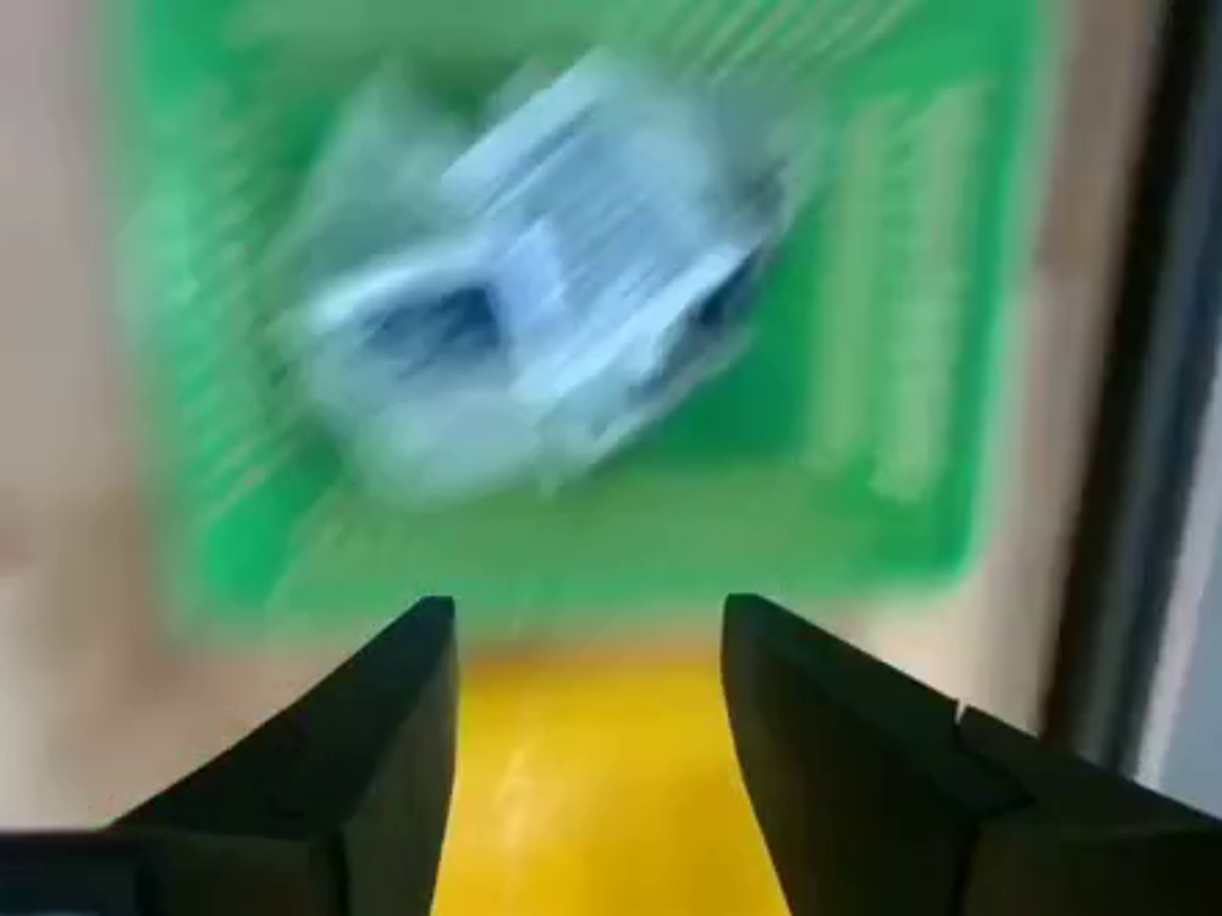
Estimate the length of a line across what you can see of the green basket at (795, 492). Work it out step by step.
Physical size ≈ 18.5 cm
Edges: (128, 315), (1016, 315)
Size in the image = 1016 − 128 = 888 px
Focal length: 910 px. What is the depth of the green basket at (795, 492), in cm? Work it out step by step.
Distance from the camera = focal length × physical size / size in the image = 910 × 18.5 / 888 = 19.0 cm
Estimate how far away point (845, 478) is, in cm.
20.7
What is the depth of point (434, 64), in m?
0.18
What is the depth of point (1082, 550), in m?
0.24
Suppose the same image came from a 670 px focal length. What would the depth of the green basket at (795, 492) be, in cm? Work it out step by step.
Distance from the camera = focal length × physical size / size in the image = 670 × 18.5 / 888 = 14.0 cm
